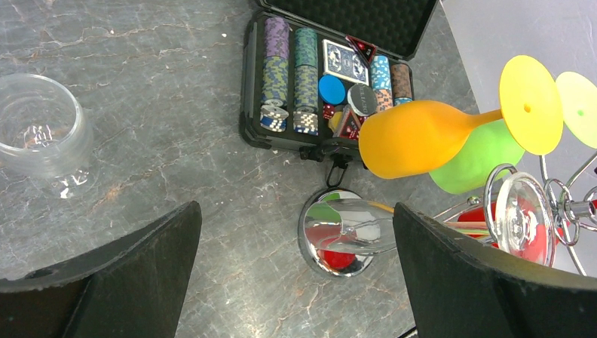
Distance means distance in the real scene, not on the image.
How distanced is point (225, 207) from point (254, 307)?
0.14 meters

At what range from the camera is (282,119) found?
46.5 centimetres

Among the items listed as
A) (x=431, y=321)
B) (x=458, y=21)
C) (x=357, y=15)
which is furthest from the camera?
(x=458, y=21)

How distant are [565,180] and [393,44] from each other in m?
0.51

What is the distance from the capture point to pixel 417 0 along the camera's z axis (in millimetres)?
605

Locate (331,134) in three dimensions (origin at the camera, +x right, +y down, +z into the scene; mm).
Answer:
(53, -55, 524)

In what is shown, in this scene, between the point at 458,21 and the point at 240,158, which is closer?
the point at 240,158

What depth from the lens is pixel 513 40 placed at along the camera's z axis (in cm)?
76.5

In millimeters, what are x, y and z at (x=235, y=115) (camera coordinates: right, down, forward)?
(-95, -80, 495)

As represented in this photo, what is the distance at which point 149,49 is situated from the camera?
1.492ft

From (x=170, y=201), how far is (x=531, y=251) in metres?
0.38

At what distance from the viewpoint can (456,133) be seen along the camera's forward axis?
0.949 ft

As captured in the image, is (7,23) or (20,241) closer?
(20,241)

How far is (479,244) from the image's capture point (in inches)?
3.74

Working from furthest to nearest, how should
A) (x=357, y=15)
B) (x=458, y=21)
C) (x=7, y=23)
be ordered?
1. (x=458, y=21)
2. (x=357, y=15)
3. (x=7, y=23)

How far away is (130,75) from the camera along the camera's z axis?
1.427 ft

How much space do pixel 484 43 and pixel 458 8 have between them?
0.409 feet

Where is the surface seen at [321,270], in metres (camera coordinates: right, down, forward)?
(0.035, 0.154, 0.495)

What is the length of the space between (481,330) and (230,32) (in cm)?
53.8

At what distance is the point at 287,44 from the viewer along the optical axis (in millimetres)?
492

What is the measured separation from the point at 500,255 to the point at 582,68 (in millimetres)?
828

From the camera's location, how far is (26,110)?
253 millimetres

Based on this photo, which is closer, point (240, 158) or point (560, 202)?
point (560, 202)
